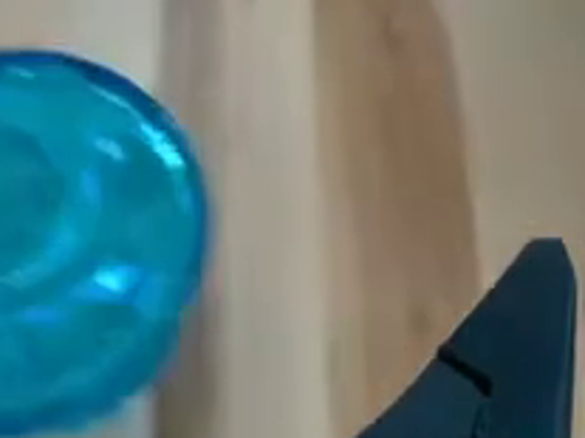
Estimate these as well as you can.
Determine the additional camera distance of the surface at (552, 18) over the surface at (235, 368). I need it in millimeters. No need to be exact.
Approx. 43 mm.

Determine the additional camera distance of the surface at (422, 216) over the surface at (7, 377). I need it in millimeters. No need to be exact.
Approx. 96 mm.

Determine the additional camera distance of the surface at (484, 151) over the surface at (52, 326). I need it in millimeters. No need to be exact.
Approx. 104 mm.

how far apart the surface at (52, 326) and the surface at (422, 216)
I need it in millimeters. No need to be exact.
Approx. 124 mm.

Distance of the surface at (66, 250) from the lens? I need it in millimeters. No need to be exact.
Approx. 165 mm.

